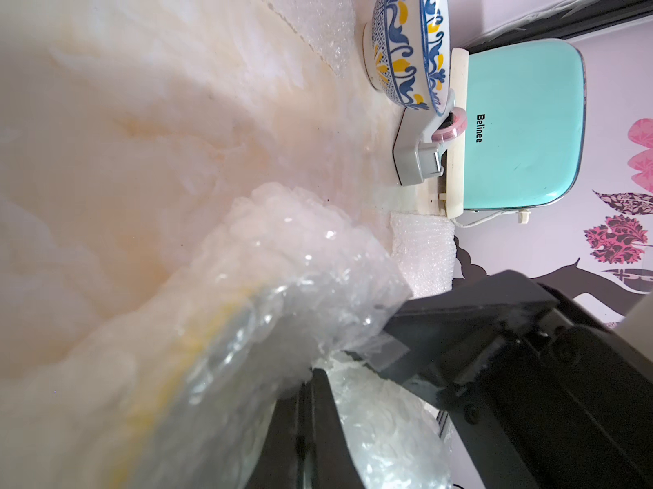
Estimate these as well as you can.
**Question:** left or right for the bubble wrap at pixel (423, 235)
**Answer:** It's right for the bubble wrap at pixel (423, 235).

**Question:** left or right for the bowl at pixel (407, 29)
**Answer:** It's right for the bowl at pixel (407, 29).

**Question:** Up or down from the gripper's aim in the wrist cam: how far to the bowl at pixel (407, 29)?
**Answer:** 12.4 cm up in the wrist view.

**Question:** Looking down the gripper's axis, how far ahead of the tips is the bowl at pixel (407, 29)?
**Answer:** About 17.0 cm along the axis.

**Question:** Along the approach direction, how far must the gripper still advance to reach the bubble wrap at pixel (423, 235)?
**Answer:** About 31.3 cm.

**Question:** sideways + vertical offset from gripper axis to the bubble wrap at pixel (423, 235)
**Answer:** It's 19.0 cm right and 9.8 cm down in the gripper's frame.

